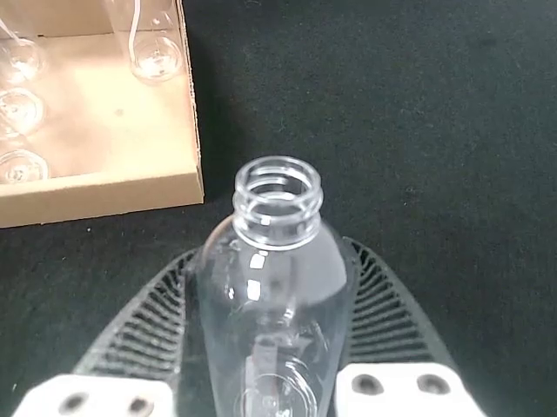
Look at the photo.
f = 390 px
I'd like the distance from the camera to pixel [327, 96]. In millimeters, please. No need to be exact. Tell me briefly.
293 millimetres or so.
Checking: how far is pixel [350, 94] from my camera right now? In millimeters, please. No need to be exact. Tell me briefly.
Its depth is about 295 millimetres.
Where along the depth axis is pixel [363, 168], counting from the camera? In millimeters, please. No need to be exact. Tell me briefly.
Looks like 273 millimetres.
